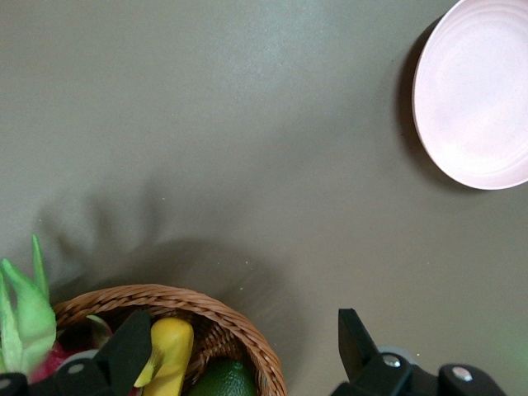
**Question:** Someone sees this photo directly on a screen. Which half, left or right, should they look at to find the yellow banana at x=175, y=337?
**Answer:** left

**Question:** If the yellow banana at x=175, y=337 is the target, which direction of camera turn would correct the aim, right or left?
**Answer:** left

